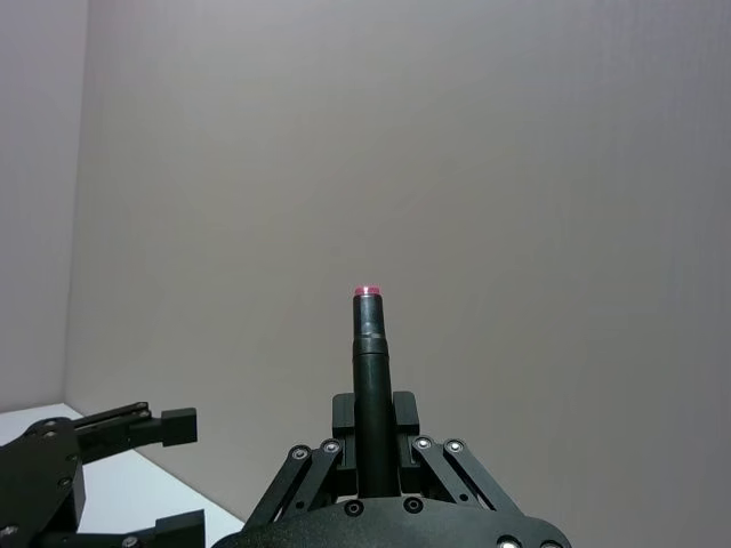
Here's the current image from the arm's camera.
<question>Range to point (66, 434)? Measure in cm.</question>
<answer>about 21.0 cm</answer>
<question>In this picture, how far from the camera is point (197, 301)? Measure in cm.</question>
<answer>about 50.3 cm</answer>
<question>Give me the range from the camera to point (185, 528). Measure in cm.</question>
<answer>about 17.0 cm</answer>
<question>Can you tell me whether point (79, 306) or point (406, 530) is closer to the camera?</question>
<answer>point (406, 530)</answer>
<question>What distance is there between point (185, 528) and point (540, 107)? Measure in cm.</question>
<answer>about 29.3 cm</answer>
